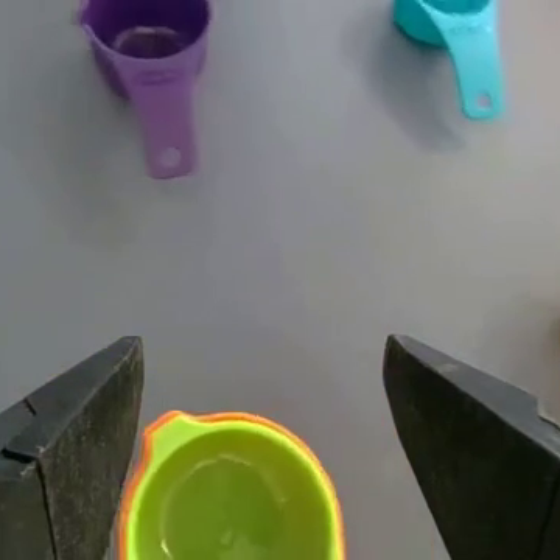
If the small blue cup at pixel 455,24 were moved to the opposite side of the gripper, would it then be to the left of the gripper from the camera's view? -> yes
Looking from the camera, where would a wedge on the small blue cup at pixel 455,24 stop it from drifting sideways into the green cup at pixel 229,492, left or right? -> left
